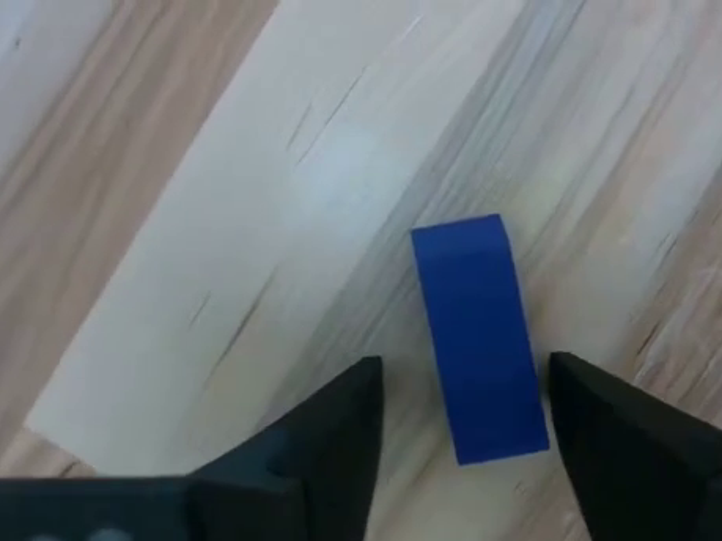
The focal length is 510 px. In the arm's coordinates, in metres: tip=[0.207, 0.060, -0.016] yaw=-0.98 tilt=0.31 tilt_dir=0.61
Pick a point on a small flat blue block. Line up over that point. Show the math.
Small flat blue block: pixel (480, 338)
Where the gripper would land: (464, 376)
Error right in the image ≈ 0.003 m
Error up in the image ≈ 0.009 m
Image right, in the arm's axes = (cos(yaw), sin(yaw)) = (cos(-0.98), sin(-0.98)) = (0.557, -0.830)
Image up, in the arm's axes = (-sin(yaw), cos(yaw)) = (0.830, 0.557)
Move = error right * image right + error up * image up = 0.003 * (0.557, -0.830) + 0.009 * (0.830, 0.557) = (0.009, 0.003) m
Goal = tip + move = (0.207, 0.060) + (0.009, 0.003) = (0.216, 0.063) m
Distance to move = sqrt(0.009^2 + 0.003^2) = 0.009 m
Lined up before moving (within 0.02 m)? 0.009 < 0.02, so yes
